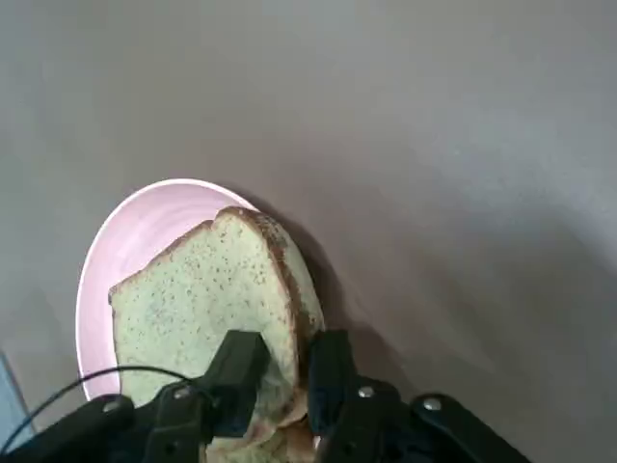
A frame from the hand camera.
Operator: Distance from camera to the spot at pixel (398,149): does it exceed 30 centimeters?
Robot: no
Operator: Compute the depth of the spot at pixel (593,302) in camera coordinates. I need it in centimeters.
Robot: Depth: 15.1 centimeters.
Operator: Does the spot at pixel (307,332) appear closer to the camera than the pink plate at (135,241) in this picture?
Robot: yes
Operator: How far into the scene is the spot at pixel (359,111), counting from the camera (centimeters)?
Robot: 19.7 centimeters from the camera.
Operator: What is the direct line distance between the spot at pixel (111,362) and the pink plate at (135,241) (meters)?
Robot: Straight line: 0.089 meters.
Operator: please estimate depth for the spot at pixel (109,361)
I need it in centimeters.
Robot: The spot at pixel (109,361) sits about 26.2 centimeters away.
